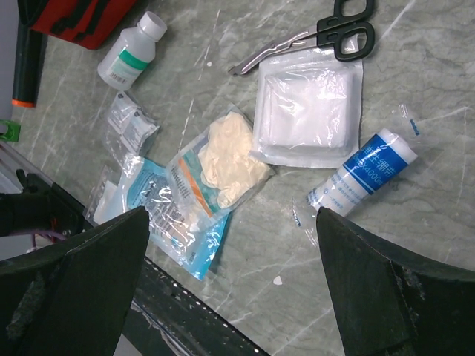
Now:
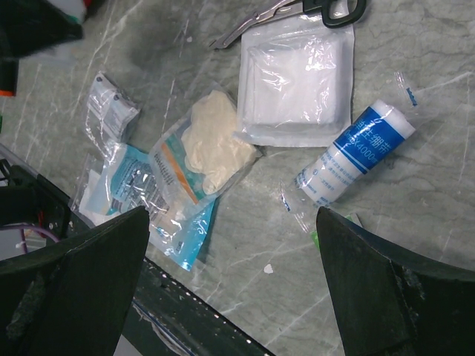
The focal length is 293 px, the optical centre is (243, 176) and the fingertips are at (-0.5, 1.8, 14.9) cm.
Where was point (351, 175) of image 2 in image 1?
[358, 195]
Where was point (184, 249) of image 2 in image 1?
[197, 260]
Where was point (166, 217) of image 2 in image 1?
[181, 228]
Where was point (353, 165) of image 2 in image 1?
[361, 186]
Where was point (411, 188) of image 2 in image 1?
[413, 208]
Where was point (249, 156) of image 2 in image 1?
[262, 174]
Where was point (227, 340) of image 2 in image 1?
[235, 349]
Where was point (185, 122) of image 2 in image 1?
[202, 139]
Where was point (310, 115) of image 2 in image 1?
[322, 139]
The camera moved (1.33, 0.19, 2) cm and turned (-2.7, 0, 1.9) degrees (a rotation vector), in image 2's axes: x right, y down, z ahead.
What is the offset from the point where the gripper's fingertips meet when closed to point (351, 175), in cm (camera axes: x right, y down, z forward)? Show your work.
Match in image 1: (358, 195)
Lens distortion: small
With the camera's turn undone = (358, 195) rotated by (2.7, 0, -1.9) degrees = (358, 177)
Parallax in x = 358 - 351 = 7 px, too small to triangulate
Depth by eye: about 19.8 cm
Right of the camera = (x - centre x) * depth / focal length = (351 - 243) * 19.8 / 293 = 7.3 cm
Down from the camera = (y - centre y) * depth / focal length = (175 - 176) * 19.8 / 293 = -0.1 cm
Offset = (right, down, depth) - fingertips = (7.3, -0.1, 19.8) - (-0.5, 1.8, 14.9) = (7.8, -1.9, 4.9) cm
Would closing now pinch that exact spot? no
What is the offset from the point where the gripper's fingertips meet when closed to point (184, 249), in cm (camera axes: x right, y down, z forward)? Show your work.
Match in image 1: (197, 260)
Lens distortion: small
With the camera's turn undone = (197, 260) rotated by (2.7, 0, -1.9) degrees = (200, 247)
Parallax in x = 200 - 184 = 16 px
Pixels from centre = 200 - 243 = -43 px
Depth = (focal length * move right - pixels from centre * move ahead) / parallax = (293 * 1.33 - (-43) * 2) / 16 = (389.69 - (-86)) / 16 = 475.69 / 16 = 29.7 cm
Right of the camera = (x - centre x) * depth / focal length = (184 - 243) * 29.7 / 293 = -6.0 cm
Down from the camera = (y - centre y) * depth / focal length = (249 - 176) * 29.7 / 293 = 7.4 cm
Offset = (right, down, depth) - fingertips = (-6.0, 7.4, 29.7) - (-0.5, 1.8, 14.9) = (-5.5, 5.6, 14.8) cm
Would closing now pinch that exact spot? no
